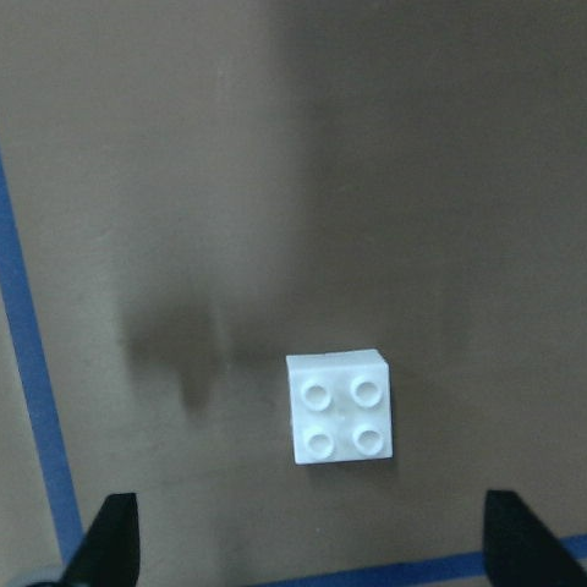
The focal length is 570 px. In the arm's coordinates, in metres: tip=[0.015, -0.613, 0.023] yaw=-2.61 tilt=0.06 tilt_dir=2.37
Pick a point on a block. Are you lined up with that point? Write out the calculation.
Block: pixel (341, 406)
Spot straight below the gripper: (308, 471)
Error right in the picture: about 0.011 m
Error up in the picture: about 0.020 m
Picture right, in the arm's axes = (cos(yaw), sin(yaw)) = (cos(-2.61), sin(-2.61)) = (-0.862, -0.507)
Picture up, in the arm's axes = (-sin(yaw), cos(yaw)) = (0.507, -0.862)
Move = error right * picture right + error up * picture up = 0.011 * (-0.862, -0.507) + 0.020 * (0.507, -0.862) = (0.001, -0.023) m
Goal = tip + move = (0.015, -0.613) + (0.001, -0.023) = (0.016, -0.636) m
Length of the move = sqrt(0.001^2 + (-0.023)^2) = 0.023 m
Lined up (within 0.02 m)? 0.023 >= 0.02, so no
